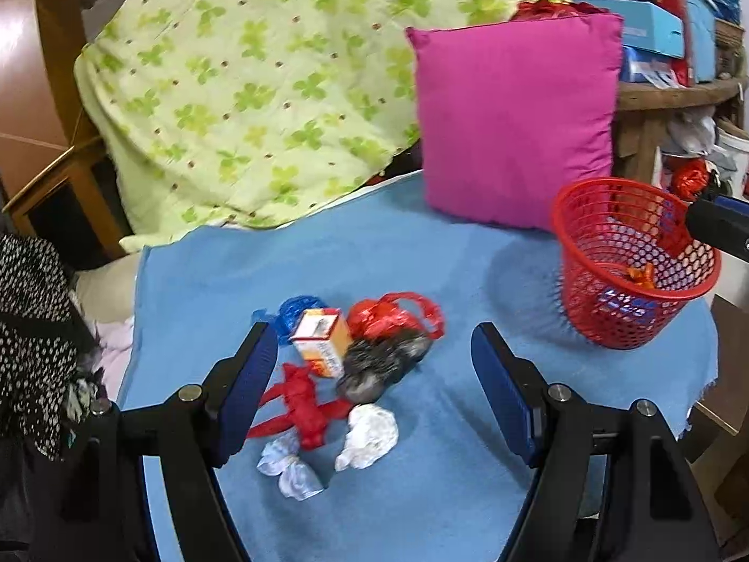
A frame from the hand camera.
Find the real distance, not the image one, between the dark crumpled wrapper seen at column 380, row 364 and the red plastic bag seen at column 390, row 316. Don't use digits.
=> Seven centimetres
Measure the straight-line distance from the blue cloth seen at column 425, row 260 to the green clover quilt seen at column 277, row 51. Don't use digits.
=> Eighty-one centimetres
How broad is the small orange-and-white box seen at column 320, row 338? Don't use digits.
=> Six centimetres
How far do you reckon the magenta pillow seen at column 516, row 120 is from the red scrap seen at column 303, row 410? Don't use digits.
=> Forty-eight centimetres
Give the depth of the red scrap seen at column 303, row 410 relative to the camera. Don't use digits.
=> Thirty-two centimetres
